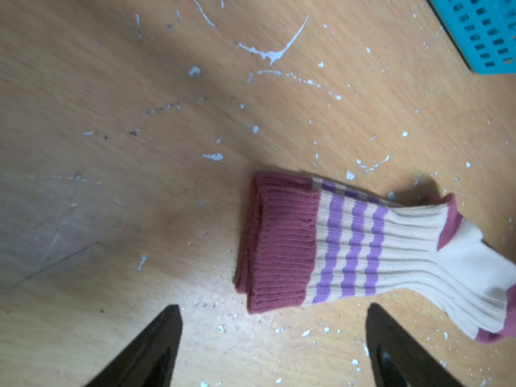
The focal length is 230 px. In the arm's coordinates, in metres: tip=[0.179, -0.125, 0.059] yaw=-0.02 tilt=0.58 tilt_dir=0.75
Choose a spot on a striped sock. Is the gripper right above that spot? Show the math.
Striped sock: at (333, 244)
Spot straight below the gripper: (228, 263)
Gap right in the picture ≈ 0.076 m
Gap up in the picture ≈ 0.004 m
Picture right, in the arm's axes = (cos(yaw), sin(yaw)) = (cos(-0.02), sin(-0.02)) = (1.000, -0.020)
Picture up, in the arm's axes = (-sin(yaw), cos(yaw)) = (0.020, 1.000)
Move = gap right * picture right + gap up * picture up = 0.076 * (1.000, -0.020) + 0.004 * (0.020, 1.000) = (0.076, 0.002) m
Target = tip + move = (0.179, -0.125) + (0.076, 0.002) = (0.255, -0.123) m
Length of the move = sqrt(0.076^2 + 0.002^2) = 0.076 m
Lined up (within 0.02 m)? 0.076 >= 0.02, so no
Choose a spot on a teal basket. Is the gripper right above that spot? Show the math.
Teal basket: at (513, 24)
Spot straight below the gripper: (228, 263)
Gap right in the picture ≈ 0.207 m
Gap up in the picture ≈ 0.157 m
Picture right, in the arm's axes = (cos(yaw), sin(yaw)) = (cos(-0.02), sin(-0.02)) = (1.000, -0.020)
Picture up, in the arm's axes = (-sin(yaw), cos(yaw)) = (0.020, 1.000)
Move = gap right * picture right + gap up * picture up = 0.207 * (1.000, -0.020) + 0.157 * (0.020, 1.000) = (0.210, 0.153) m
Target = tip + move = (0.179, -0.125) + (0.210, 0.153) = (0.389, 0.028) m
Length of the move = sqrt(0.210^2 + 0.153^2) = 0.260 m
Lined up (within 0.02 m)? 0.260 >= 0.02, so no
